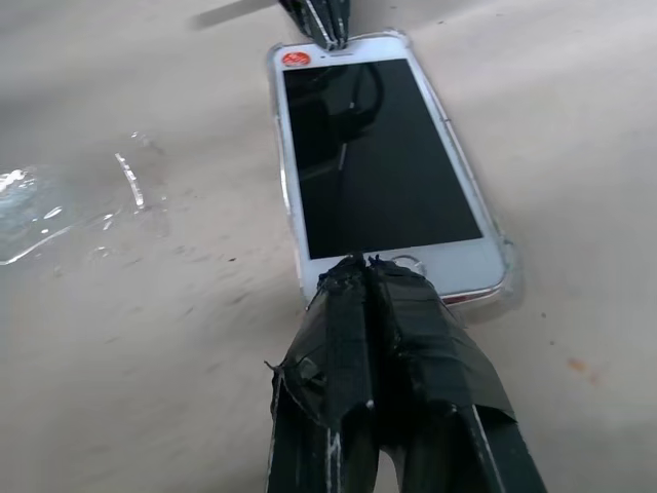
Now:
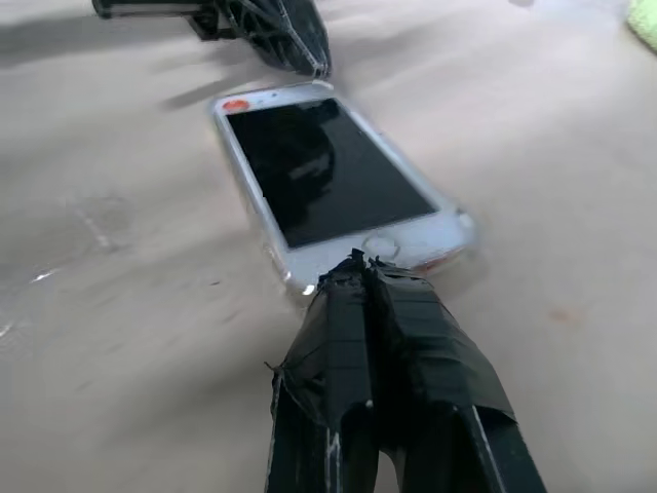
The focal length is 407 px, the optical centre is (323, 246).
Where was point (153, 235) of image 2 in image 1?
[184, 196]
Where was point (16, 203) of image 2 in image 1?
[69, 142]
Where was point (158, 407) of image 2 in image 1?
[164, 378]
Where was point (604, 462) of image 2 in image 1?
out of view
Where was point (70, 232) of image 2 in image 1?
[111, 181]
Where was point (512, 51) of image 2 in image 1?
out of view
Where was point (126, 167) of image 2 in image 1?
[170, 112]
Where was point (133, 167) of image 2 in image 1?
[176, 113]
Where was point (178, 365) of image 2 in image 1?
[187, 340]
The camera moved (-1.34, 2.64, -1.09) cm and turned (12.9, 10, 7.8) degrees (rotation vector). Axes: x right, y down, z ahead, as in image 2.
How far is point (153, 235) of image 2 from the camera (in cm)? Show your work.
Match in image 1: (184, 196)
Lens distortion: small
With the camera's turn undone = (184, 196) rotated by (-12.9, -10, -7.8) degrees = (98, 314)
Parallax in y = 314 − 235 = 79 px
Pixels from centre = 314 − 246 = 68 px
Depth = (focal length × move down − pixels from centre × move ahead) / parallax = (407 × 2.64 − 68 × (-1.09)) / 79 = (1074.48 − (-74.12)) / 79 = 1148.6 / 79 = 14.5 cm
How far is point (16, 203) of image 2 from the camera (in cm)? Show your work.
Match in image 1: (69, 142)
Lens distortion: small
With the camera's turn undone = (69, 142) rotated by (-12.9, -10, -7.8) degrees = (-42, 272)
Parallax in y = 272 − 203 = 69 px
Pixels from centre = 272 − 246 = 26 px
Depth = (focal length × move down − pixels from centre × move ahead) / parallax = (407 × 2.64 − 26 × (-1.09)) / 69 = (1074.48 − (-28.34)) / 69 = 1102.82 / 69 = 16.0 cm
